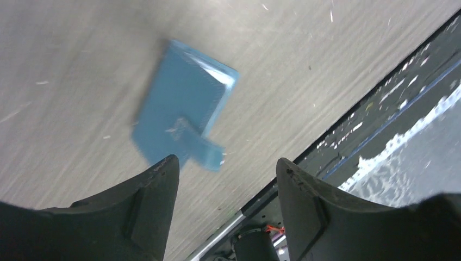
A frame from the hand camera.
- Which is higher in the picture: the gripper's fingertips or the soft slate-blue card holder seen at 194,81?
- the soft slate-blue card holder seen at 194,81
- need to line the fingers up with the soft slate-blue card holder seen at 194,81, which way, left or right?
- left
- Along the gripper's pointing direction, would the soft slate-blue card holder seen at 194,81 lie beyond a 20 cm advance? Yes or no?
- no
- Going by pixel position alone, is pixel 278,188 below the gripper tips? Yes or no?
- yes
